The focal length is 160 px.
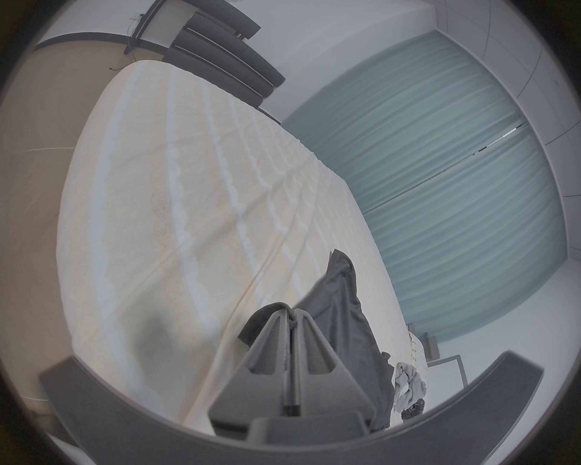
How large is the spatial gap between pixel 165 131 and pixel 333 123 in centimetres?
193.7

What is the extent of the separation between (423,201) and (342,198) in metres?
1.042

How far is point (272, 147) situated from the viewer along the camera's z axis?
1.206 ft

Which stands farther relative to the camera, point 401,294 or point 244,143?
point 401,294

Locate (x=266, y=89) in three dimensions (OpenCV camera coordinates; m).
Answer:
(-0.272, -1.651, 1.416)

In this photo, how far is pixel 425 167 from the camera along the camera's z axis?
111.9 cm

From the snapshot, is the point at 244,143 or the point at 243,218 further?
the point at 244,143

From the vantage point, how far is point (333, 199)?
61.2cm

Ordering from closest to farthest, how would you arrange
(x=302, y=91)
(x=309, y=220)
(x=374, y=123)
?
1. (x=309, y=220)
2. (x=374, y=123)
3. (x=302, y=91)

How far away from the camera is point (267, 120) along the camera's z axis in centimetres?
43.6

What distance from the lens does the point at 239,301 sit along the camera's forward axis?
5.64 inches

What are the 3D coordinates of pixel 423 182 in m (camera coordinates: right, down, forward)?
(1.246, -0.464, 1.154)

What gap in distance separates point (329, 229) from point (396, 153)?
1.468 m

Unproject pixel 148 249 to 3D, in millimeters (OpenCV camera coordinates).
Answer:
(-115, 14, 100)

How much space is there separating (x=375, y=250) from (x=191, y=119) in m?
1.132

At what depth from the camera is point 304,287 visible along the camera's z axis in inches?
9.12

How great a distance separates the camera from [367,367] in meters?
0.263

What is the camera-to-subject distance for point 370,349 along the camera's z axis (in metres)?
0.307

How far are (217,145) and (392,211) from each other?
158.5cm

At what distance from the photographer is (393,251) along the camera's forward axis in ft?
4.484

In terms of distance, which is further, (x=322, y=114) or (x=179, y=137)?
(x=322, y=114)

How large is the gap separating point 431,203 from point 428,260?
0.536m

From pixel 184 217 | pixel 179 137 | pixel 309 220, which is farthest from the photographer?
pixel 309 220
